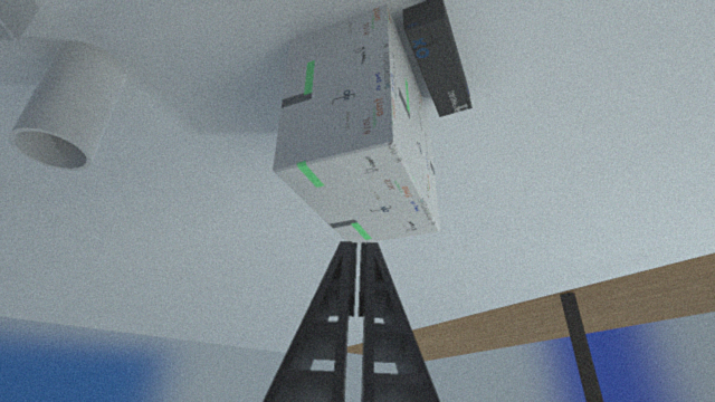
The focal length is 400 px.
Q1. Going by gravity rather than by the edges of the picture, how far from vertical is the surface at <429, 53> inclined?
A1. Around 90 deg

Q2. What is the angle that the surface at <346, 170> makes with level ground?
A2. Around 0 deg

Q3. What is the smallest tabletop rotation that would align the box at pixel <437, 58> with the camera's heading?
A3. Around 25 deg

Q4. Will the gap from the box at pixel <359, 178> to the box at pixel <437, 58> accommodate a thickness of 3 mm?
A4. Yes

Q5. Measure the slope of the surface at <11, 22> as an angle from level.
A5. Around 89 deg

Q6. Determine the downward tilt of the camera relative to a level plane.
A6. Around 30 deg

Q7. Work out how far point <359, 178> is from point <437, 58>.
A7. Around 73 mm

